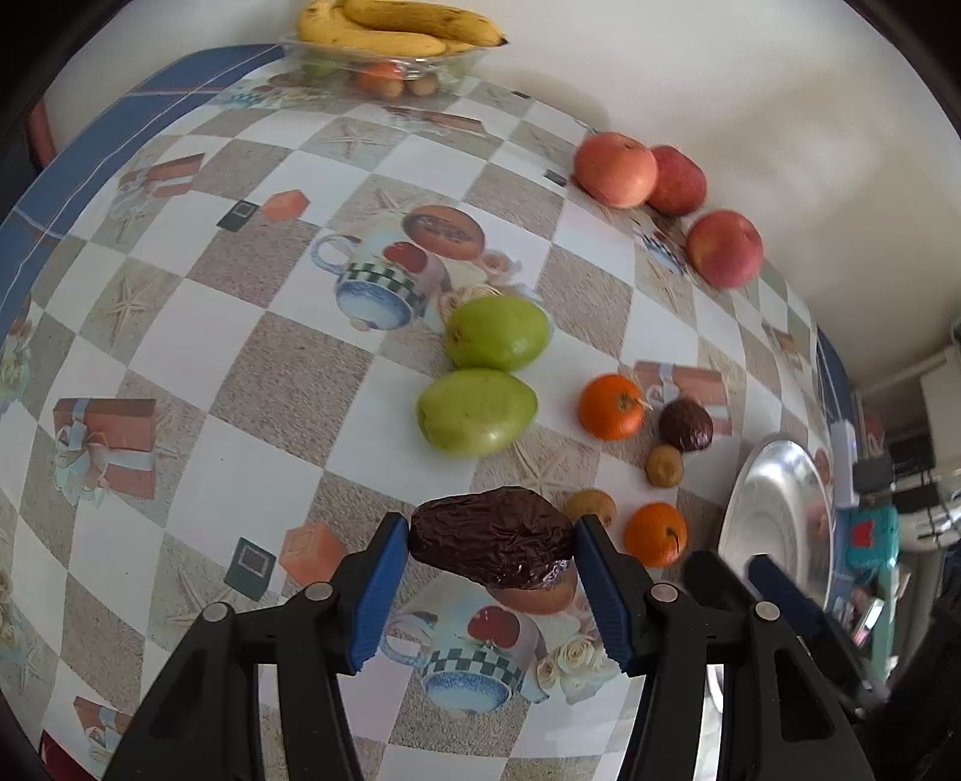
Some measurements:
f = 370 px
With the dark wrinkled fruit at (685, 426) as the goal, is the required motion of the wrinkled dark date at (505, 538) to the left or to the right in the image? right
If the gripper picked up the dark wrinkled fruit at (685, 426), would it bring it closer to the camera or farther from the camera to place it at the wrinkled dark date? closer
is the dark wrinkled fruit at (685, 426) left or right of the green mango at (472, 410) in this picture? right
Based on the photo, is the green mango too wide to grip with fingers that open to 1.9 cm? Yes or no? yes
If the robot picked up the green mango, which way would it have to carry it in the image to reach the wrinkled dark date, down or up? down
